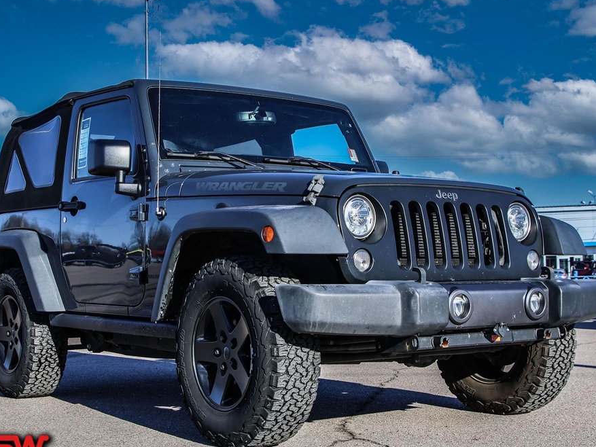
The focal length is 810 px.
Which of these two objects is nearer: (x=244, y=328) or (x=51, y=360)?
(x=244, y=328)

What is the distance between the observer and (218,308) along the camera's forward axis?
14.3 ft

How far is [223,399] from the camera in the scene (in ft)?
14.2

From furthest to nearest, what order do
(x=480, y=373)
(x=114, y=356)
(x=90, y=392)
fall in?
(x=114, y=356), (x=90, y=392), (x=480, y=373)

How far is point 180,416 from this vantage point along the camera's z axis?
5.41m

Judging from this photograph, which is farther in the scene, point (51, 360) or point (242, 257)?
point (51, 360)

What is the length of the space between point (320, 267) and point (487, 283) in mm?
914

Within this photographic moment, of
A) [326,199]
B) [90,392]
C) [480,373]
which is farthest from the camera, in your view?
[90,392]

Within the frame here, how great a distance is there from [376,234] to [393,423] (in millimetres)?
1497

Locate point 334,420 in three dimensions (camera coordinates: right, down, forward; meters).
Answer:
(0.23, 1.27, 5.21)

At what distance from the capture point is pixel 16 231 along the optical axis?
256 inches

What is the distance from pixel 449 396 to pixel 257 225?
3073 millimetres

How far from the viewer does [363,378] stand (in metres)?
7.44

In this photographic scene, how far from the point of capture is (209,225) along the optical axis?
4291mm

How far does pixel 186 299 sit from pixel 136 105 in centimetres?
162

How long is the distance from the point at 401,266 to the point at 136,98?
229 cm

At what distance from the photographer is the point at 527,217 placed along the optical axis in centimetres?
502

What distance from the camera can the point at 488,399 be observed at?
543cm

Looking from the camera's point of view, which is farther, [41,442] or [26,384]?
[26,384]

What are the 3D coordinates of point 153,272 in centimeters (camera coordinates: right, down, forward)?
(-89, 30, 496)

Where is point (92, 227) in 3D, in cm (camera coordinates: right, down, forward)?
(-144, 3, 562)

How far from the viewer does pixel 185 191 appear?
4.80 meters

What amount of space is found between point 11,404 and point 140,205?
2103mm
